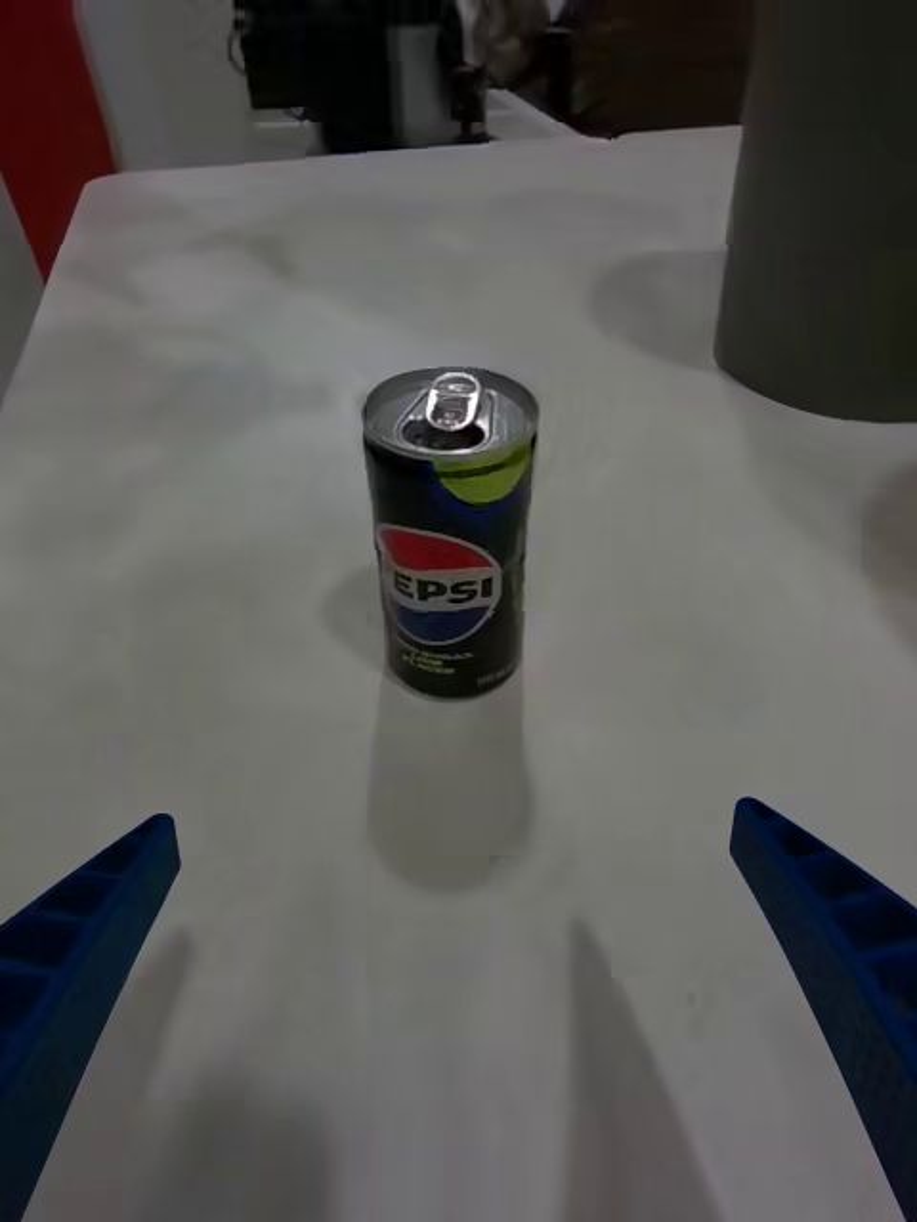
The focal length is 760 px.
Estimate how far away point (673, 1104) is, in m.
0.176
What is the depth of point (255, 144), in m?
2.916
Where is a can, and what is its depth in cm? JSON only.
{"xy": [449, 478], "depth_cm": 20.0}
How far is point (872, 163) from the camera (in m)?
0.329
